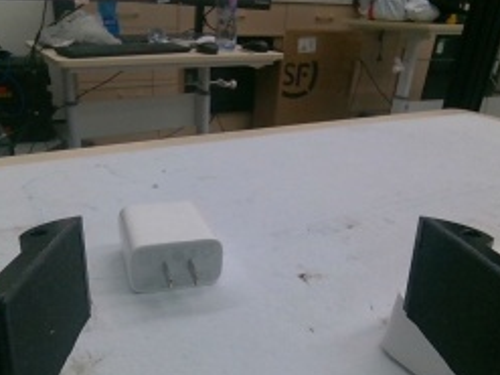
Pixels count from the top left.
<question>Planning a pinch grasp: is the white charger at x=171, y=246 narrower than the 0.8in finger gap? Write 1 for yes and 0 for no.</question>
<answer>0</answer>
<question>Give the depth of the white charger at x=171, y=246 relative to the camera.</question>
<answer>21.3cm.</answer>
